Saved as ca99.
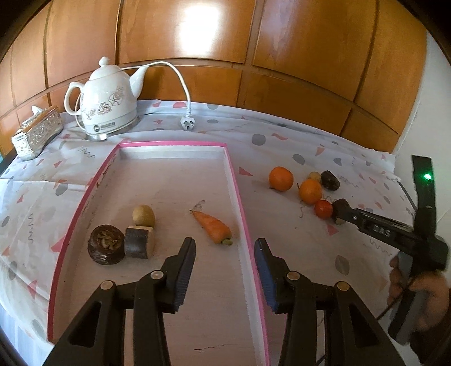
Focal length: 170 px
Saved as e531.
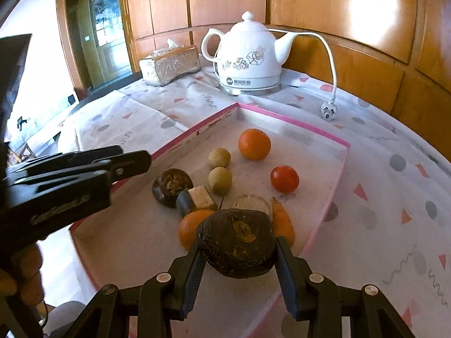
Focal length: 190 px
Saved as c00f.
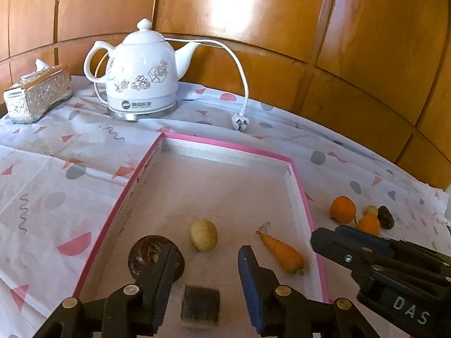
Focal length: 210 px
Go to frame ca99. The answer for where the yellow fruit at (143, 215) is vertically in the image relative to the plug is down.
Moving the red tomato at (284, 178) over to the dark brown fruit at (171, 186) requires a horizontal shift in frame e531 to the left.
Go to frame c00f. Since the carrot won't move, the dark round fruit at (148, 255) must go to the right in the image to meet it.
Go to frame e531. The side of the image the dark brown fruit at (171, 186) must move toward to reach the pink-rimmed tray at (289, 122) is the right.
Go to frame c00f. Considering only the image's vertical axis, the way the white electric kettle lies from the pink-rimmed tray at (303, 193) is up.
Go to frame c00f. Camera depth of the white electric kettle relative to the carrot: farther.
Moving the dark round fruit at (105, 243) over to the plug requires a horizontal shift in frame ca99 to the right.
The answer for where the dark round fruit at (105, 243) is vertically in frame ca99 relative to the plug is down.
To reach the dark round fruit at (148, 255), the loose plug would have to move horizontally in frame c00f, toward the left.
